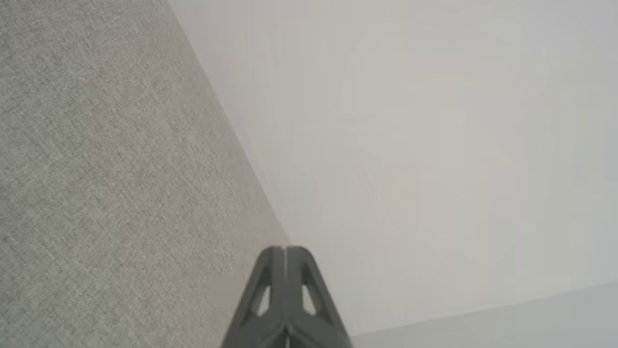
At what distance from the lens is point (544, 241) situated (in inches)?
27.99

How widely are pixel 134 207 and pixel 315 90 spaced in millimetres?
439

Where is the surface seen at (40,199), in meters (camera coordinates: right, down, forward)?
(-0.113, 0.011, 0.174)

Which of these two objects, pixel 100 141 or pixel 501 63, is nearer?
pixel 100 141

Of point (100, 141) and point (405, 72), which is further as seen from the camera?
point (405, 72)

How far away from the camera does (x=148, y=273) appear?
8.66 inches

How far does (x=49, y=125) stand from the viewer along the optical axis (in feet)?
0.64

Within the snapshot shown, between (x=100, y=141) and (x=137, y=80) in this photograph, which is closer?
(x=100, y=141)

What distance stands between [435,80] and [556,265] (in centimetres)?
40.0

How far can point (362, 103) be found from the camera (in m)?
0.64

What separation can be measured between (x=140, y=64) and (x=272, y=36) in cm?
33.3

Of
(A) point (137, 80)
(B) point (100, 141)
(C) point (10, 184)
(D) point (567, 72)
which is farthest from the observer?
(D) point (567, 72)

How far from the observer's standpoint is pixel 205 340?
0.25 metres

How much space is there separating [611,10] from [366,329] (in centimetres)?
65.7

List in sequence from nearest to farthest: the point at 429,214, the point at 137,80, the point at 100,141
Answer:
1. the point at 100,141
2. the point at 137,80
3. the point at 429,214

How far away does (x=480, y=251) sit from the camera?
2.423ft

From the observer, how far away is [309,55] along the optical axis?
23.97 inches

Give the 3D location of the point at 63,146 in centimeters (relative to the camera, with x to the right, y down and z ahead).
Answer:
(-11.5, -1.3, 19.7)

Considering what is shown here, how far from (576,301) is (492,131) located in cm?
37.8

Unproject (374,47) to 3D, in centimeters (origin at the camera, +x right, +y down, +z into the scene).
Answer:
(8.8, -16.9, 59.6)

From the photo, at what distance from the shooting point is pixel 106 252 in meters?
0.20

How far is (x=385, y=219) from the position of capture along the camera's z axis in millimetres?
729

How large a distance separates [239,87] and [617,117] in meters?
0.52
